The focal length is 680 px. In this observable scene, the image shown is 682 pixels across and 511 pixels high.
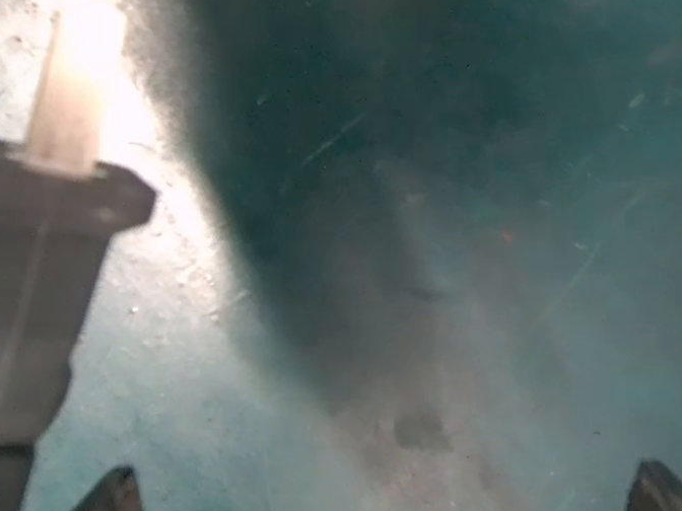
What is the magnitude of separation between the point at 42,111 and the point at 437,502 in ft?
0.48

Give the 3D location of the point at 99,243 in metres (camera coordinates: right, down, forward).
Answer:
(-0.022, -0.002, 0.064)

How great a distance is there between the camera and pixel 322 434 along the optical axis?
179mm

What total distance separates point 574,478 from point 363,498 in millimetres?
52

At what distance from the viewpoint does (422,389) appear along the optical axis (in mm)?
170

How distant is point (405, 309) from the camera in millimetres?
162

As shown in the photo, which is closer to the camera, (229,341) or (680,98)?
(680,98)

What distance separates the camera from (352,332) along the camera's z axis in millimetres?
166

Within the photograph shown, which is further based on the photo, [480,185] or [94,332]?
[94,332]

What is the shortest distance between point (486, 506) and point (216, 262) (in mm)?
88

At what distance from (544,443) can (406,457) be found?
33 millimetres

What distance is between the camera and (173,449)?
186 mm

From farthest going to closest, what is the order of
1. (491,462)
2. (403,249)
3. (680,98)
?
(491,462) > (403,249) > (680,98)

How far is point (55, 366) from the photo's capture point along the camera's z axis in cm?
6.6

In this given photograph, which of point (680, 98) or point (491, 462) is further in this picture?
point (491, 462)

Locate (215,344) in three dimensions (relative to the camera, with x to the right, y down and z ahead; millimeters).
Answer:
(-29, 18, 172)

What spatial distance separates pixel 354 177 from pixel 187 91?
4.0cm

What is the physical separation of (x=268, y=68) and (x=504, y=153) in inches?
2.08

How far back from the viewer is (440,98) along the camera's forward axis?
0.457ft

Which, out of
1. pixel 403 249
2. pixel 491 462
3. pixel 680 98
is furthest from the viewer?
pixel 491 462

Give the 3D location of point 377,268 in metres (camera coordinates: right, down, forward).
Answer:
(0.009, 0.001, 0.158)

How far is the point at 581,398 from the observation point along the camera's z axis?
16.6 cm

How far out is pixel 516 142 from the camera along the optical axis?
141 mm
